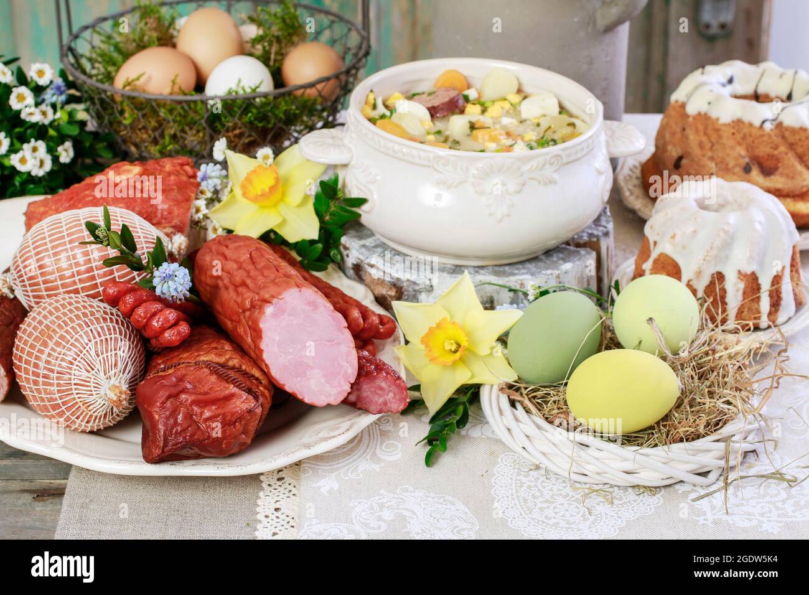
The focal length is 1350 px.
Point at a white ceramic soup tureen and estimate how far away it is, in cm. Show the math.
Location: (472, 180)
Endpoints: (302, 153), (639, 150)
Apparent size = √((639 − 302)² + (153 − 150)²) = 337 px
True size ≈ 20.7 cm
Distance = focal length × true size ÷ apparent size = 1350 × 20.7 ÷ 337 = 82.9 cm
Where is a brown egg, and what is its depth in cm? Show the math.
Location: (157, 72)
Endpoints: (116, 74), (196, 71)
Apparent size = √((196 − 116)² + (74 − 71)²) = 80 px
True size ≈ 5.8 cm
Distance = focal length × true size ÷ apparent size = 1350 × 5.8 ÷ 80 = 97.9 cm
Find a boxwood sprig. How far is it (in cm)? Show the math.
Location: (130, 250)
Endpoints: (84, 223), (198, 298)
Apparent size = √((198 − 84)² + (298 − 223)²) = 136 px
True size ≈ 7.8 cm
Distance = focal length × true size ÷ apparent size = 1350 × 7.8 ÷ 136 = 77.4 cm
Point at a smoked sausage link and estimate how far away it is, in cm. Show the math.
Location: (277, 318)
Endpoints: (206, 242), (347, 393)
Apparent size = √((347 − 206)² + (393 − 242)²) = 207 px
True size ≈ 11.4 cm
Distance = focal length × true size ÷ apparent size = 1350 × 11.4 ÷ 207 = 74.3 cm
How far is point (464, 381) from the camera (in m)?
0.766
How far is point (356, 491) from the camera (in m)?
0.738
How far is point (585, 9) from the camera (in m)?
0.990
